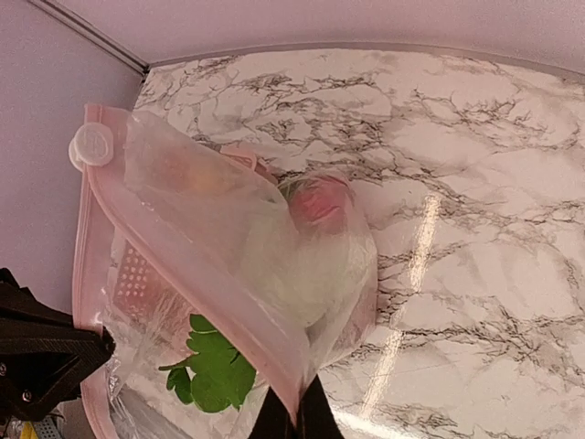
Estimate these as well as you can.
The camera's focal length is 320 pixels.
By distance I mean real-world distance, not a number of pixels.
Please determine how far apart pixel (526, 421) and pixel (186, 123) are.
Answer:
That's roughly 73.6 centimeters.
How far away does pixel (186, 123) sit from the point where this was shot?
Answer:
Looks like 58.4 centimeters.
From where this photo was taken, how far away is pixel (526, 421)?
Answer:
Around 24.8 centimeters.
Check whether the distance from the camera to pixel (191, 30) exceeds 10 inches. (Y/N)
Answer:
Y
